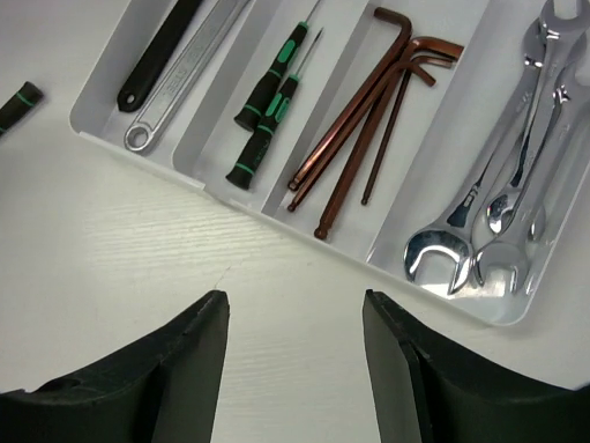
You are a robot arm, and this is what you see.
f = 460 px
Query: How far into the scene is point <424, 231>, counting from the camera?
Result: Approx. 12.6in.
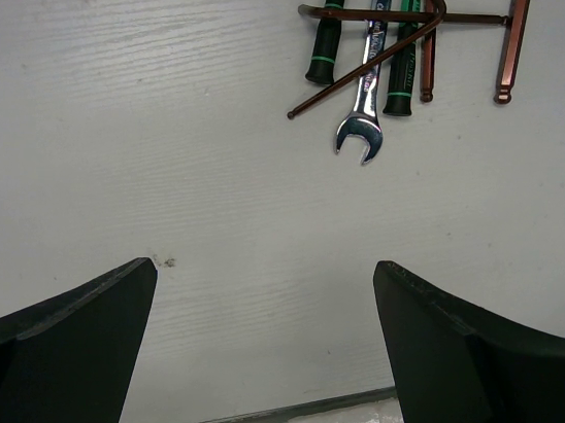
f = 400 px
Query: How far into the scene is point <187, 386>, counting from the camera?
Result: Approx. 12.3in.
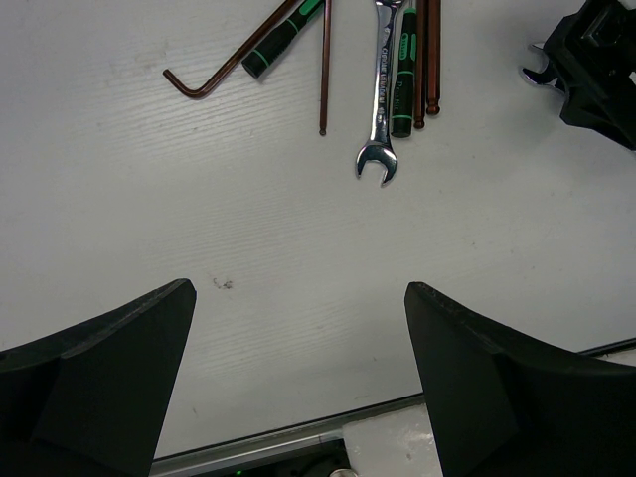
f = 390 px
Query: How far into the scene is point <168, 327>, counting from the camera?
Result: Approx. 4.9in.
